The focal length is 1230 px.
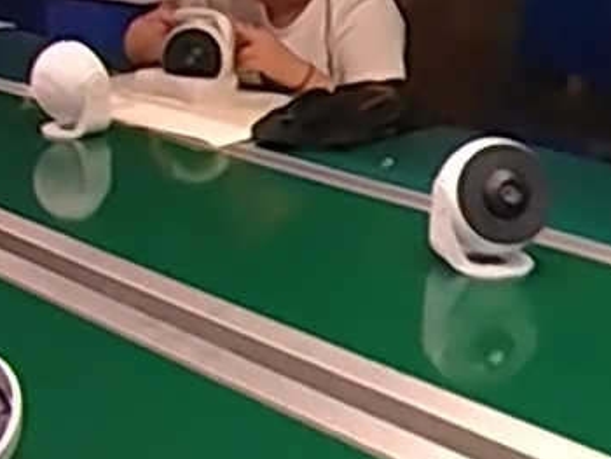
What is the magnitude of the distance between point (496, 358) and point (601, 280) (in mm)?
134

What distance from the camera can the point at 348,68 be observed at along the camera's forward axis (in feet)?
7.41

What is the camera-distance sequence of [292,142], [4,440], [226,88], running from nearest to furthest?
1. [4,440]
2. [292,142]
3. [226,88]

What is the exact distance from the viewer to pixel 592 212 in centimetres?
145.9

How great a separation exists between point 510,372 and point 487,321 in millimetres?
56

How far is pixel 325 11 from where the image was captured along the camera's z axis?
223.3 cm

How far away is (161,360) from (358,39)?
4.203ft

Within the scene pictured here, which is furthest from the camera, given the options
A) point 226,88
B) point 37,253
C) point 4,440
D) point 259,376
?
point 226,88

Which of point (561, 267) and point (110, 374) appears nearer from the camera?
point (110, 374)

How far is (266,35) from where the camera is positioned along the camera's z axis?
6.888 feet

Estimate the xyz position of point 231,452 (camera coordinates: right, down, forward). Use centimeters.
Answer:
(-5.2, 15.6, 86.2)

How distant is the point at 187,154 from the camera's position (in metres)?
1.96

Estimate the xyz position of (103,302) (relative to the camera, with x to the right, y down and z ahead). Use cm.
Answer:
(-19.7, 7.2, 119.8)

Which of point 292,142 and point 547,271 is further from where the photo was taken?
point 292,142

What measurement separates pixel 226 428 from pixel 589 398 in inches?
19.52

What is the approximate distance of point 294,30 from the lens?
2298 millimetres

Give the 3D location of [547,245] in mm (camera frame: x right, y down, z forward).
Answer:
(247, 16, 1289)

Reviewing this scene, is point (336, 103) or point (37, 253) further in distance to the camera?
point (336, 103)

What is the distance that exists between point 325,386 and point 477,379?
1.106 ft

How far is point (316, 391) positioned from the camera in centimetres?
100.5

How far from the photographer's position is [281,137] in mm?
1777

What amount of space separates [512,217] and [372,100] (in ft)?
1.95

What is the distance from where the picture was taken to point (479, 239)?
4.294ft
